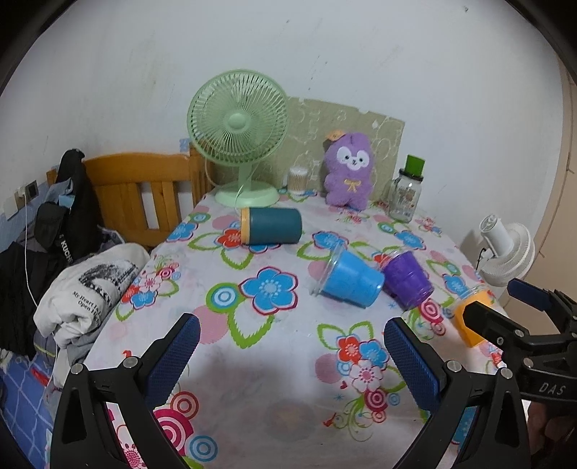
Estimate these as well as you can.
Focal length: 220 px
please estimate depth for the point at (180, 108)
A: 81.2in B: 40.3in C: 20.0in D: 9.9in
C
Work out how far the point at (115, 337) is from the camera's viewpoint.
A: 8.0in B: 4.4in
A
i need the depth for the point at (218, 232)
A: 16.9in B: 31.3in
A
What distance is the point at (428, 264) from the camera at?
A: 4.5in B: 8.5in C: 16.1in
C
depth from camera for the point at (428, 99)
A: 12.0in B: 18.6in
B
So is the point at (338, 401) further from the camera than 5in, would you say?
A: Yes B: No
A
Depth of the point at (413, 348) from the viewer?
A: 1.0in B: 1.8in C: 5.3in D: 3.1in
D
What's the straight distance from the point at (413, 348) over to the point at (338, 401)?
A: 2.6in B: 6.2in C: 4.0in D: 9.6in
B
